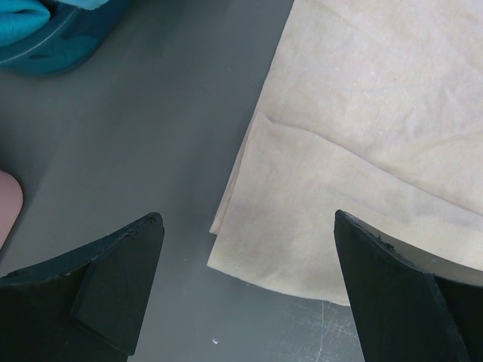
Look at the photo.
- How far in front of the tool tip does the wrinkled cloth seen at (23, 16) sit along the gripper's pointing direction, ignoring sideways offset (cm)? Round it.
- 10 cm
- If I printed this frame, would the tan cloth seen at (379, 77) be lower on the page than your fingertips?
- No
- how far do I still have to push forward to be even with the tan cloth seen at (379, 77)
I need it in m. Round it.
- 0.15 m
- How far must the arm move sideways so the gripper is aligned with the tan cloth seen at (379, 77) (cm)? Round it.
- Right 11 cm
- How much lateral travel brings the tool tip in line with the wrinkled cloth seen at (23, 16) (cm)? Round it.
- Left 13 cm
